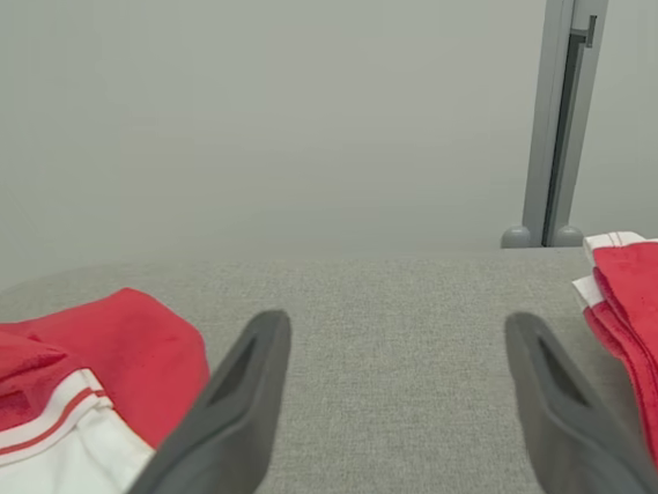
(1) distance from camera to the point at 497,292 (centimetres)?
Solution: 36.9 cm
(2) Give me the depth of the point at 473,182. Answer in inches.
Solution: 27.9 in
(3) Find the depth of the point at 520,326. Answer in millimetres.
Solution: 96 mm
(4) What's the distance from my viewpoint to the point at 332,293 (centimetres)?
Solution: 39.3 cm
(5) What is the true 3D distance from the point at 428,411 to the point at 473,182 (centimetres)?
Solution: 48.6 cm
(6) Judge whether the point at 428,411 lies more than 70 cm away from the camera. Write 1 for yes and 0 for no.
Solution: 0
